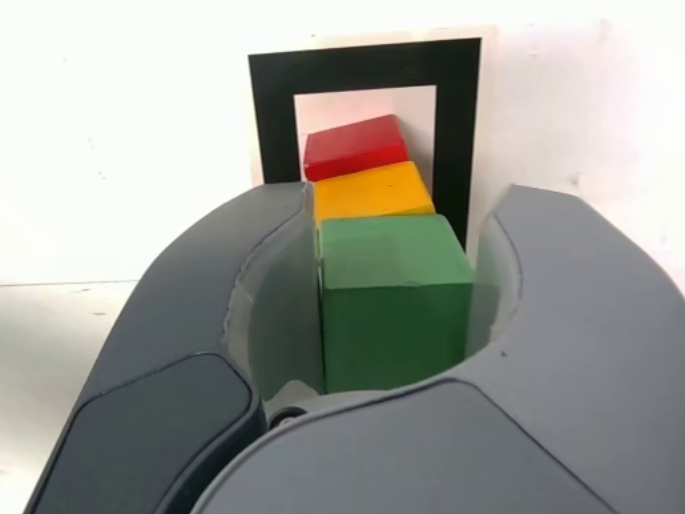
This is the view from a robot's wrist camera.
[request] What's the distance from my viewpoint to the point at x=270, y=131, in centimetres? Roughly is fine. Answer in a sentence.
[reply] The camera is separated from the point at x=270, y=131 by 23 centimetres.
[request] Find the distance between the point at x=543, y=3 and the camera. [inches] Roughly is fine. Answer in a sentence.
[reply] Along the camera's viewing axis, the point at x=543, y=3 is 8 inches out.
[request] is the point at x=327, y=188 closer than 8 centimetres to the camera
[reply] no
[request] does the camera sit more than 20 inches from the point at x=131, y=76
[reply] no
